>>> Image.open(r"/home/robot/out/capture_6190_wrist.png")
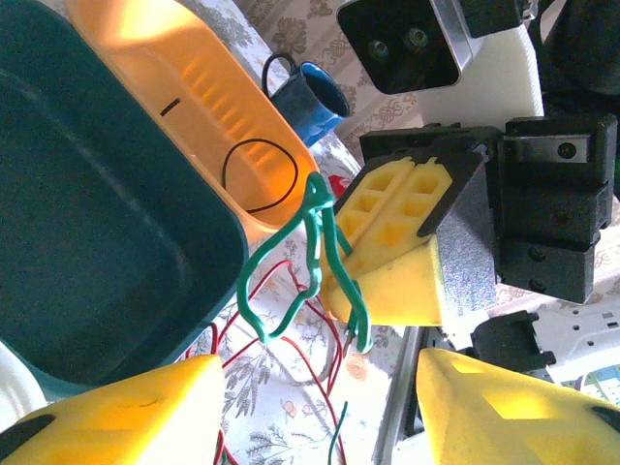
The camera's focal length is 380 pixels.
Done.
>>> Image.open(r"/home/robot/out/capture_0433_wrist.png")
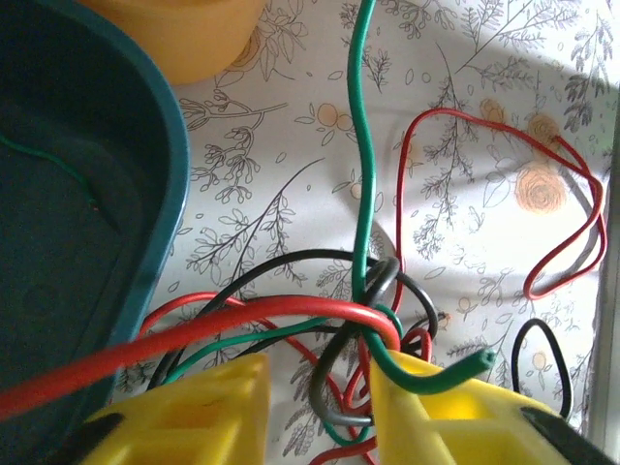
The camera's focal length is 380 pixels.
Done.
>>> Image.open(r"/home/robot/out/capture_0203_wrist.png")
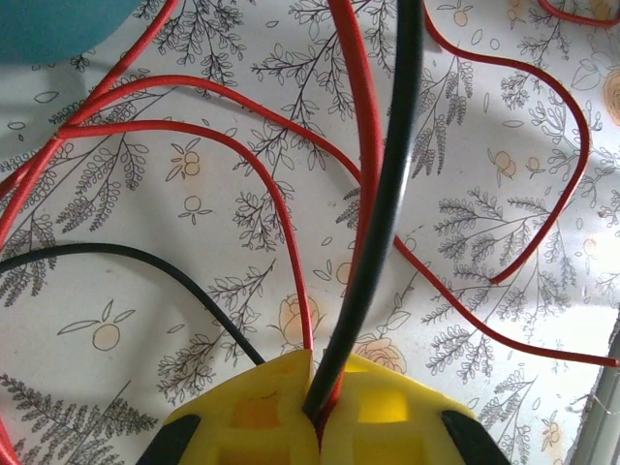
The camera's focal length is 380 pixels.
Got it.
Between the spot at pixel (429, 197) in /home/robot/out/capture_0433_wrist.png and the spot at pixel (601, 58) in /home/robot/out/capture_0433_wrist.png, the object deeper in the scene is the spot at pixel (601, 58) in /home/robot/out/capture_0433_wrist.png.
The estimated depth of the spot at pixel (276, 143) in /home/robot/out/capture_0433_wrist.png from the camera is 0.18 m.
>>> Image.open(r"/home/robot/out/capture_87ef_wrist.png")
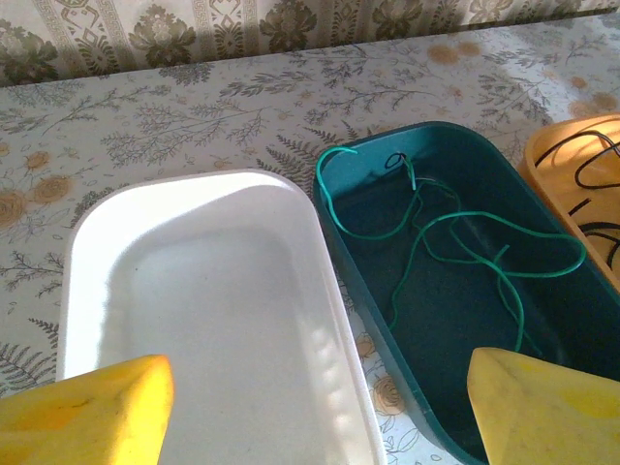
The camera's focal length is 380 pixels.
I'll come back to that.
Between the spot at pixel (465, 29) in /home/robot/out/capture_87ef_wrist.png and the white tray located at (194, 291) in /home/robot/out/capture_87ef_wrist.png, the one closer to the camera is the white tray located at (194, 291) in /home/robot/out/capture_87ef_wrist.png.
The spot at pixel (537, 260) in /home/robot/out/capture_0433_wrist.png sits 0.21 m from the camera.
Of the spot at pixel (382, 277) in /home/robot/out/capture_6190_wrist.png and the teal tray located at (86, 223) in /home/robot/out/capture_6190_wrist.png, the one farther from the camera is the teal tray located at (86, 223) in /home/robot/out/capture_6190_wrist.png.
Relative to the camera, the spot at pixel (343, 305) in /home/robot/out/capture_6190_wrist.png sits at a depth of 0.12 m.
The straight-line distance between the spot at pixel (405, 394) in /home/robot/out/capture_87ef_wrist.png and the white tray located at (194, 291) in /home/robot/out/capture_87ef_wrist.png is 0.17 m.
